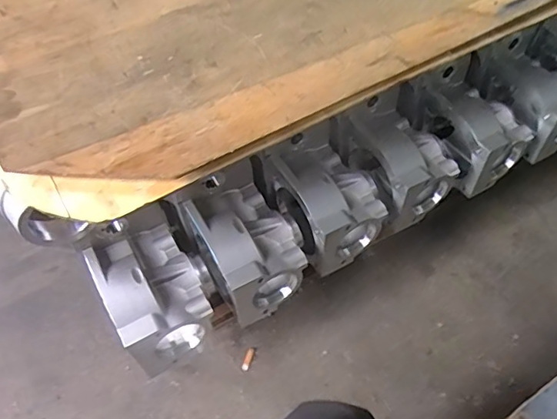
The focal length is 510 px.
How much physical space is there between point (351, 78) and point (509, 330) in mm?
625

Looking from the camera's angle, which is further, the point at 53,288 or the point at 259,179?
the point at 53,288

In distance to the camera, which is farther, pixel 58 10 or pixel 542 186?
pixel 542 186

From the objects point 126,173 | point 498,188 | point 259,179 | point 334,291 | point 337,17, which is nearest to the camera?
point 126,173

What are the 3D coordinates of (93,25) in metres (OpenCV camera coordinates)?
(-0.272, -0.271, 0.755)

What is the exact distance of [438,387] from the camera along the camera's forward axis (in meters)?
0.921

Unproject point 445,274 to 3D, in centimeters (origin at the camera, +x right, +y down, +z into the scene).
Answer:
(34.2, 13.3, 105.5)

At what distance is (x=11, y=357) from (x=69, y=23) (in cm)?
64.0

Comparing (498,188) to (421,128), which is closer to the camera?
(421,128)

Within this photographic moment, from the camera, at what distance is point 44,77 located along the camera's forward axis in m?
0.707

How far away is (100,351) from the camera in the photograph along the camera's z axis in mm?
997

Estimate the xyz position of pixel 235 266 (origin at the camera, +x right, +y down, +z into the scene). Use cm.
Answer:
(-6.3, 8.2, 74.2)

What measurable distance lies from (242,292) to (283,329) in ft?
0.960

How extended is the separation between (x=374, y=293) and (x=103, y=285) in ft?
1.791

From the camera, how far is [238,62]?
2.287 ft

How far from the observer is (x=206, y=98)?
658 millimetres

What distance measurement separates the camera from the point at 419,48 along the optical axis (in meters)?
0.688

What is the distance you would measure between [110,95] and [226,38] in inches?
7.29

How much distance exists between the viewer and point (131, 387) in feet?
3.170

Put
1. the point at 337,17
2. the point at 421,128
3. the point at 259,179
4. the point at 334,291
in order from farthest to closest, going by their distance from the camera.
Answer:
1. the point at 334,291
2. the point at 421,128
3. the point at 259,179
4. the point at 337,17

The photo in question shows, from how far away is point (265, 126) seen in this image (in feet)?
2.031

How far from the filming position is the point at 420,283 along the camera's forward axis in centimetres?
104.5

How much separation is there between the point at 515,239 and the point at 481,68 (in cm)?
37.1
